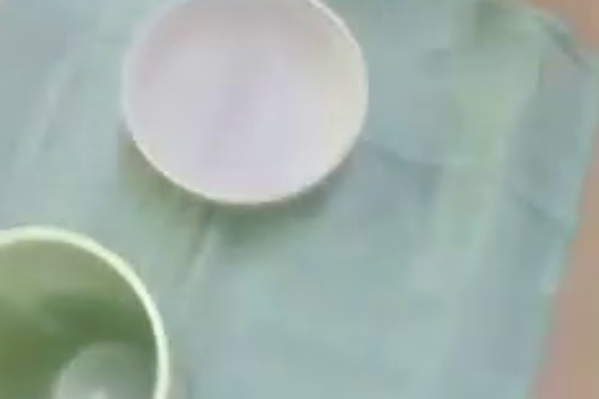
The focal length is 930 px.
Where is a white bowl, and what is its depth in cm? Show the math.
Pixel: (241, 85)
Endpoints: (124, 92), (367, 92)
Apparent span = 367 - 124 = 243 px
True span ≈ 11.9 cm
Distance from the camera = focal length × true span / apparent span = 930 × 11.9 / 243 = 45.5 cm
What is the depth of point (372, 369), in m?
0.45
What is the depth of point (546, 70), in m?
0.49
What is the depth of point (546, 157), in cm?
49.6
